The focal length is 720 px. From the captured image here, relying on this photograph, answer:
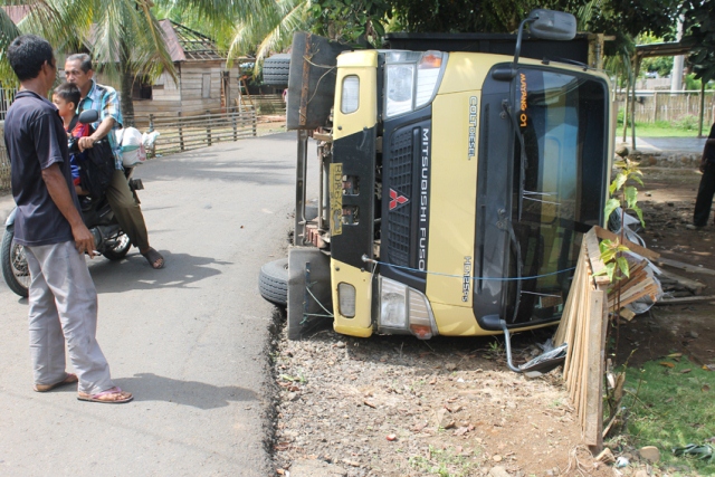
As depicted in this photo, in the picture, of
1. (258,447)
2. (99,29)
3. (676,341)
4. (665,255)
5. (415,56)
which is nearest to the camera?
(258,447)

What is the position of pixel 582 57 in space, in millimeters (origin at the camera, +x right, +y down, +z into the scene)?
(2000, -1608, 6391)

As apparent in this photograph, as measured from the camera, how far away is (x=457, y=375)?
5.19 meters

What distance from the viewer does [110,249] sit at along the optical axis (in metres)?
7.35

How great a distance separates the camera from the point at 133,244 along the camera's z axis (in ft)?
23.5

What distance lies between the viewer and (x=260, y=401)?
14.8 feet

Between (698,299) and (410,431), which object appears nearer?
(410,431)

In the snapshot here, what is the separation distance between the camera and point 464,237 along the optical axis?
5160 mm

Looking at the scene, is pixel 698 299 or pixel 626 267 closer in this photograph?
pixel 626 267

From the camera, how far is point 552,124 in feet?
17.2

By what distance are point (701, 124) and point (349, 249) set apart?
1850 cm

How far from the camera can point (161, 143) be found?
20203 mm

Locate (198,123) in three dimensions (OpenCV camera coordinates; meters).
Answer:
(-5.18, -3.75, 23.42)

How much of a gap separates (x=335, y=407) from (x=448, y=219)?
1540 mm

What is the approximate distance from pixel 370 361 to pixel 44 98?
2890mm

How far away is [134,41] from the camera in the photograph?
2058cm

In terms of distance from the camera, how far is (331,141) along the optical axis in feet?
17.9

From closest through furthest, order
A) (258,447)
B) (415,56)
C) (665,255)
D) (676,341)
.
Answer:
(258,447) < (415,56) < (676,341) < (665,255)

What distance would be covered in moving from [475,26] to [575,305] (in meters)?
5.45

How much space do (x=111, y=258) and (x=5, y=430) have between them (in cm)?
370

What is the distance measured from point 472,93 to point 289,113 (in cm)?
146

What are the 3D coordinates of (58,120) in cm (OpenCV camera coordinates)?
(-170, -67, 409)

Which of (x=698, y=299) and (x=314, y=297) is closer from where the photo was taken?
(x=314, y=297)
